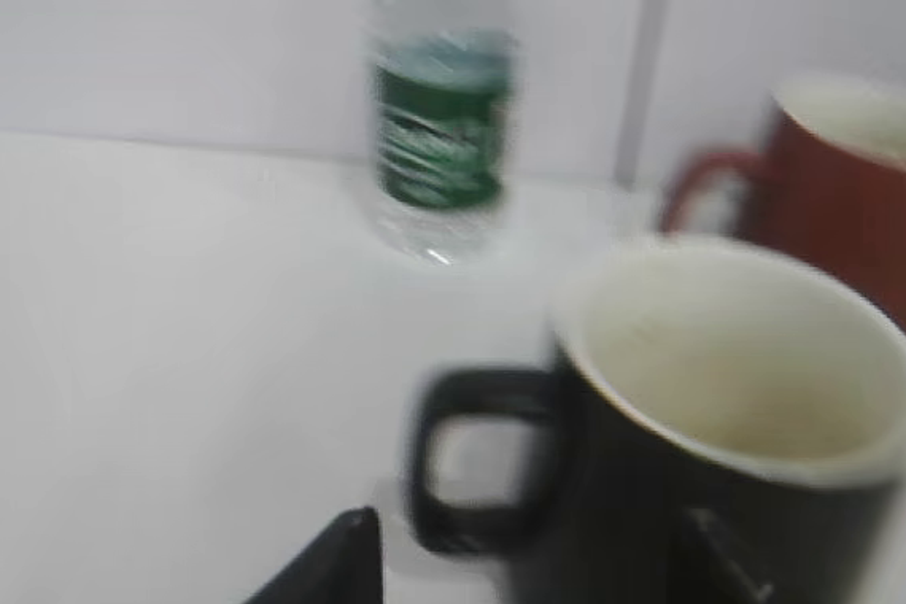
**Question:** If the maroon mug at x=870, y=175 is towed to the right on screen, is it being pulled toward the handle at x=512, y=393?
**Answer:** no

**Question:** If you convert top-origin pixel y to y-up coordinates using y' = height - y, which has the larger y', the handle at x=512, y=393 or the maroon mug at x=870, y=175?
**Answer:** the maroon mug

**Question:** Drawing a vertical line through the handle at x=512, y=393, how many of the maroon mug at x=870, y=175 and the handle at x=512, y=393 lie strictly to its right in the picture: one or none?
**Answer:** one

